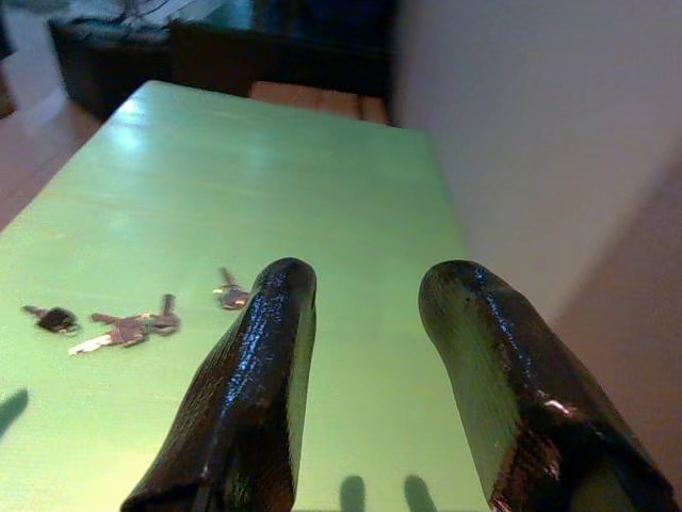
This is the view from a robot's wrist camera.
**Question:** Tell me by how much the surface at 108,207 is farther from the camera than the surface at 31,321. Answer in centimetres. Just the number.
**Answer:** 11.5

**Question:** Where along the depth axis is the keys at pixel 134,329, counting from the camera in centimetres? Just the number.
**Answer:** 32.4

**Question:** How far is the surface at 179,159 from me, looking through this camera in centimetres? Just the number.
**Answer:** 51.8

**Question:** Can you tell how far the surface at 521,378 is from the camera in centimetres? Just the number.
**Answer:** 6.2

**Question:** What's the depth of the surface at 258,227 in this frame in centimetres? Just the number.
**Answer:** 44.8

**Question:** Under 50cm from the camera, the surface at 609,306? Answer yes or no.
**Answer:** yes

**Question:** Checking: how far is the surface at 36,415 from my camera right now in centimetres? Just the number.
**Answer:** 26.4

